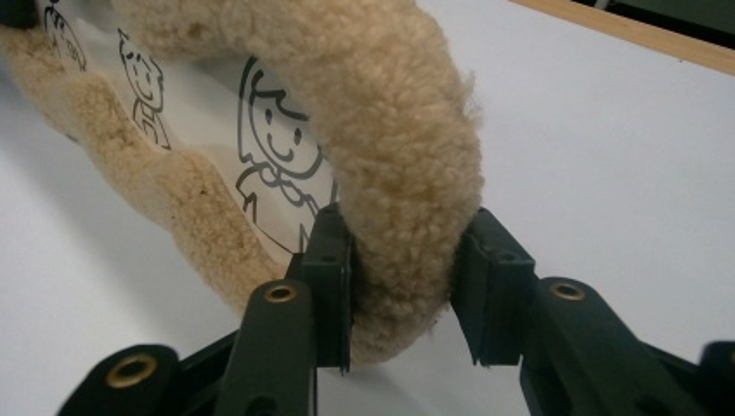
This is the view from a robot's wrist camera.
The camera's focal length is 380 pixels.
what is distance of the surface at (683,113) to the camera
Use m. 0.256 m
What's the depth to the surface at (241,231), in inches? 5.5 in
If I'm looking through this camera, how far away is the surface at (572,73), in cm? 27.8 cm
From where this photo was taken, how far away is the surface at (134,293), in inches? 6.1 in
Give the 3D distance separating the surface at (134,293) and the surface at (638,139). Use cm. 29.1 cm
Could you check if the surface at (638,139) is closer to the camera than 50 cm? yes
